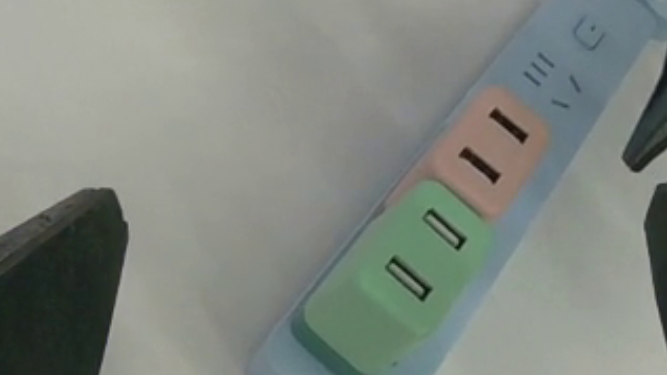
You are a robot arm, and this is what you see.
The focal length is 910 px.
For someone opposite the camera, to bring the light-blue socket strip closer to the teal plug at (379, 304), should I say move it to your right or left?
Right

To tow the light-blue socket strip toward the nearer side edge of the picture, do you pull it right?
Yes

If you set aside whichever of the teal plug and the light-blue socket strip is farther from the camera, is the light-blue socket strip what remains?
No

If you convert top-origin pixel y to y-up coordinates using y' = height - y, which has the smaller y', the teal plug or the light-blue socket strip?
The teal plug

